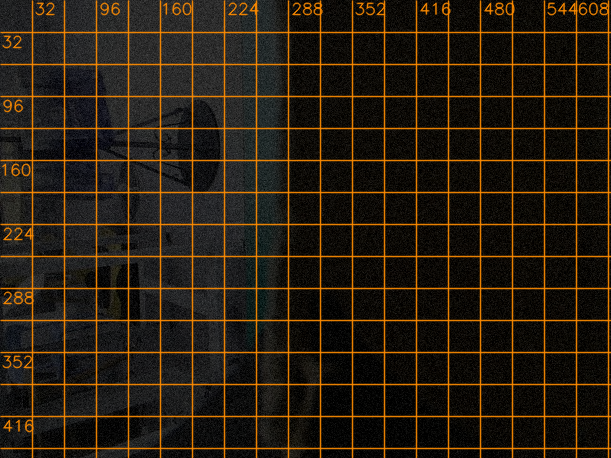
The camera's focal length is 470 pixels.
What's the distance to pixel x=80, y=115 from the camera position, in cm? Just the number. 307
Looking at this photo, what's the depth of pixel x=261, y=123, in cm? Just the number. 59
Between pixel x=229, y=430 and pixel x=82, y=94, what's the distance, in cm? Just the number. 341
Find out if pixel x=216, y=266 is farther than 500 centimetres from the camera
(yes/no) No.
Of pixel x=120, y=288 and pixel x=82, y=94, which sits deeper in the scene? pixel x=120, y=288
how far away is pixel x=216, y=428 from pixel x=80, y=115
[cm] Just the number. 338
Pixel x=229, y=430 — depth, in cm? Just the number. 6
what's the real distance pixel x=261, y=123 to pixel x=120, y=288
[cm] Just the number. 355
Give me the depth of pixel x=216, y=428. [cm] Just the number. 7
